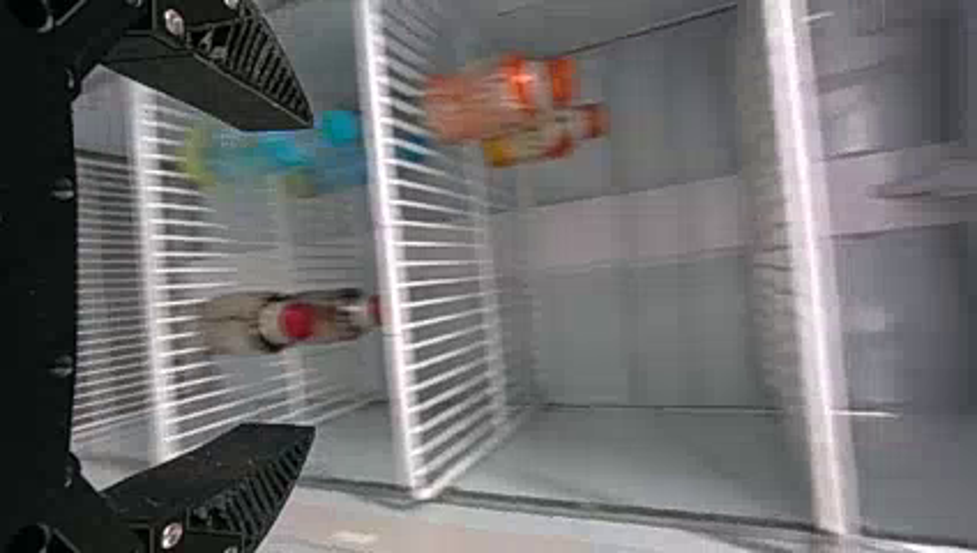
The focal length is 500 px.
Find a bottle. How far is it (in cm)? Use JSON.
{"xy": [544, 141], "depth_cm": 52.9}
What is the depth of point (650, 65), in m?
0.633
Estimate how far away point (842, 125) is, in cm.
54.3
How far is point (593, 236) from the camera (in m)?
0.659
